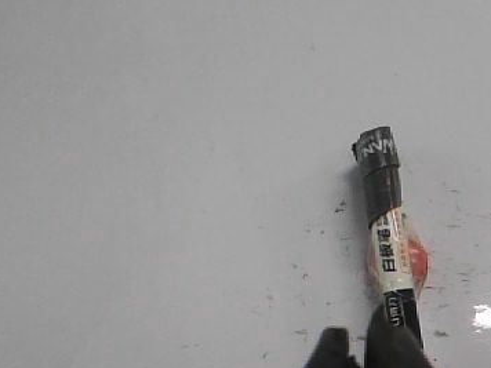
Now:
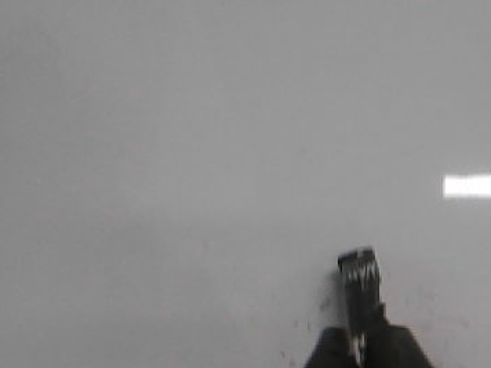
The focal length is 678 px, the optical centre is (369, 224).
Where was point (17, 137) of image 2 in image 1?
[23, 58]
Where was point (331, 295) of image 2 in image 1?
[347, 198]
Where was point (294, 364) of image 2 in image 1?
[307, 276]
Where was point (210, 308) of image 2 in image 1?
[215, 219]
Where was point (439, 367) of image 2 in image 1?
[470, 270]
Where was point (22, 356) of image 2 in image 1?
[10, 282]
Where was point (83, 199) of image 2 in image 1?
[85, 114]
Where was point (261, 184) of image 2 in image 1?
[270, 87]
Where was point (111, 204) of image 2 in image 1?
[113, 117]
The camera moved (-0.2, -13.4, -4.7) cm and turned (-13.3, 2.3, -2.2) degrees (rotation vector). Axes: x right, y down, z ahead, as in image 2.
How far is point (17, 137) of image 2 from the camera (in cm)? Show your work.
Match in image 1: (23, 58)
Lens distortion: small
Without the rotation = (23, 58) rotated by (13.3, -2.3, 2.2) degrees = (-36, -145)
Shift in y = -145 - 137 = -282 px
Pixels from centre = -145 - 224 = -369 px
Depth = (focal length * move down - pixels from centre * move ahead) / shift = (678 * (-13.4) - (-369) * (-4.7)) / (-282) = (-9085.2 - 1734.3) / (-282) = -10819.5 / (-282) = 38.4 cm
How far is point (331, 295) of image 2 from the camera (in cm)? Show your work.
Match in image 1: (347, 198)
Lens distortion: small
Without the rotation = (347, 198) rotated by (13.3, -2.3, 2.2) degrees = (322, 34)
Shift in y = 34 - 295 = -261 px
Pixels from centre = 34 - 224 = -190 px
Depth = (focal length * move down - pixels from centre * move ahead) / shift = (678 * (-13.4) - (-190) * (-4.7)) / (-261) = (-9085.2 - 893) / (-261) = -9978.2 / (-261) = 38.2 cm
